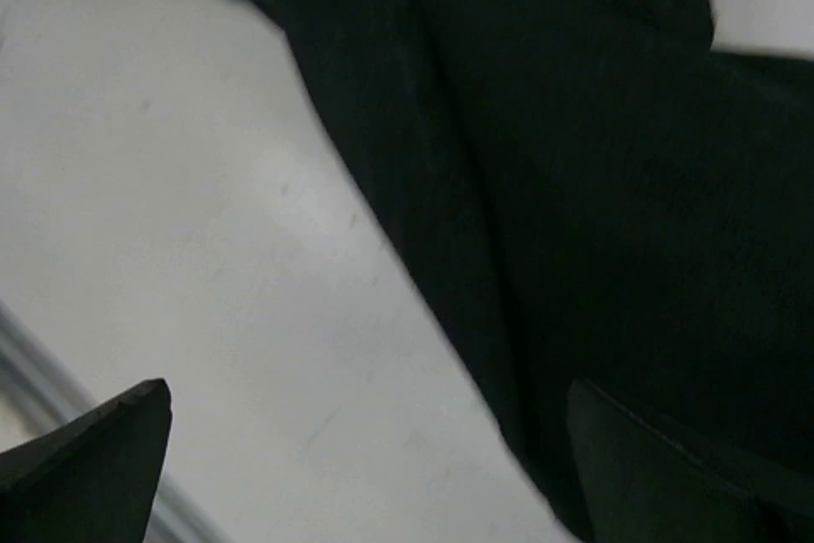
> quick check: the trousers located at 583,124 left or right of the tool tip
right
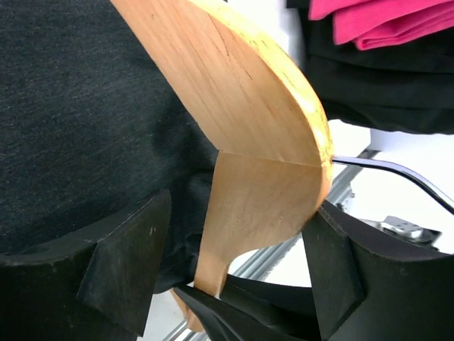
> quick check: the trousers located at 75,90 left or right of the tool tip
left
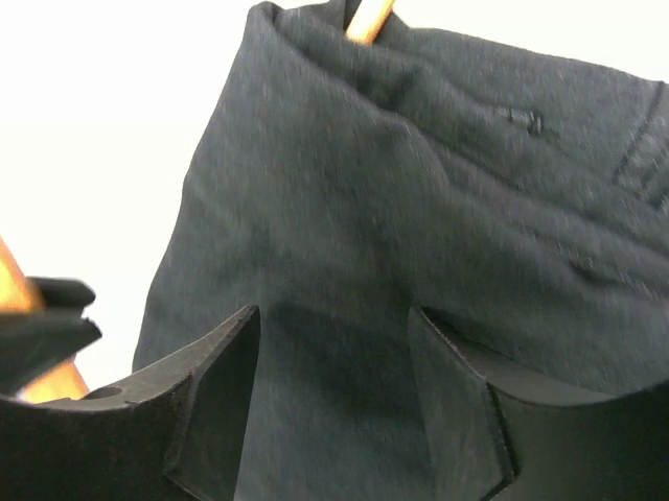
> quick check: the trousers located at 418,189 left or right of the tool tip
right
